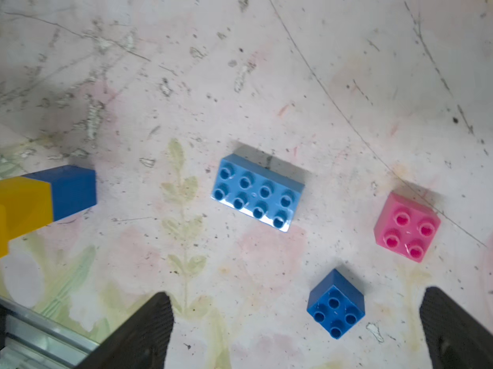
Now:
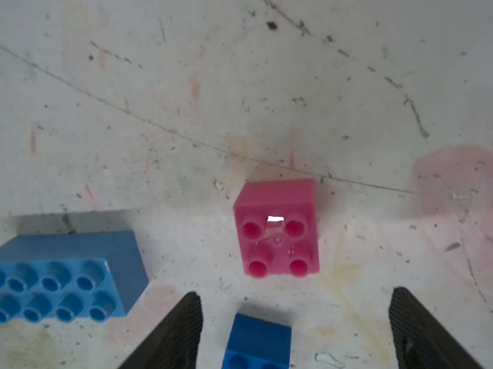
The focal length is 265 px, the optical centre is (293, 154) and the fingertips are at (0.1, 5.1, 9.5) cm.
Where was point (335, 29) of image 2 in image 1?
[487, 138]
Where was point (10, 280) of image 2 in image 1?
[242, 178]
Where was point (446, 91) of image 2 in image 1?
out of view
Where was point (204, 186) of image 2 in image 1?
[365, 182]
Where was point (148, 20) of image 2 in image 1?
[391, 85]
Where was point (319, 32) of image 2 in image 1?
[478, 136]
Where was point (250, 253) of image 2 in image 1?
[392, 231]
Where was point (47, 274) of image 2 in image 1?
[263, 185]
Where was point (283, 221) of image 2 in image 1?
[420, 223]
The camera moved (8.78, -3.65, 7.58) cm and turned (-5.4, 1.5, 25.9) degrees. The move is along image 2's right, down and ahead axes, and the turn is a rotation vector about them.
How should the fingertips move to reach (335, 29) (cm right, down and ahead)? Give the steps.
In image 1: (487, 138)
Lens distortion: small
Without the rotation = (487, 138) rotated by (5.4, -1.5, -25.9) degrees = (449, 31)
Shift in x = 449 - 335 = 114 px
Pixels from centre = 449 - 293 = 156 px
Depth = (focal length * move right - pixels from centre * move ahead) / shift = (265 * 8.78 - 156 * 7.58) / 114 = (2326.7 - 1182.48) / 114 = 1144.22 / 114 = 10.0 cm
Right of the camera ≈ 1.6 cm
Down from the camera ≈ -4.4 cm
From the fingertips = (right, down, depth) - fingertips = (1.6, -4.4, 10.0) - (0.1, 5.1, 9.5) = (1.5, -9.5, 0.5) cm
Would the fingertips close on that exact spot? no
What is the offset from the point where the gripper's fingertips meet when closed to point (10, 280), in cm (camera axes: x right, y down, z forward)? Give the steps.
In image 1: (242, 178)
Lens distortion: small
Without the rotation = (242, 178) rotated by (5.4, -1.5, -25.9) degrees = (245, 175)
Shift in x = 245 - 10 = 235 px
Pixels from centre = 245 - 293 = -48 px
Depth = (focal length * move right - pixels from centre * move ahead) / shift = (265 * 8.78 - (-48) * 7.58) / 235 = (2326.7 - (-363.84)) / 235 = 2690.54 / 235 = 11.4 cm
Right of the camera ≈ -12.2 cm
Down from the camera ≈ 5.1 cm
From the fingertips = (right, down, depth) - fingertips = (-12.2, 5.1, 11.4) - (0.1, 5.1, 9.5) = (-12.3, 0.0, 1.9) cm
Would the fingertips close on that exact spot? no
